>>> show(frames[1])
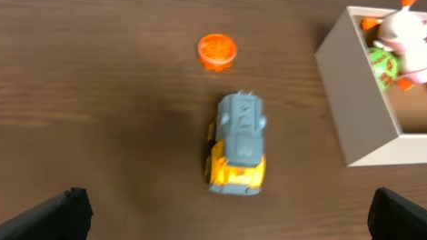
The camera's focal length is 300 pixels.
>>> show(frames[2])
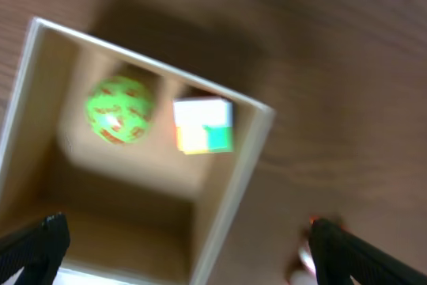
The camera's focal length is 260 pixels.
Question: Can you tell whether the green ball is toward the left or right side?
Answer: Left

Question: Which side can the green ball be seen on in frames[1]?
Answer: Right

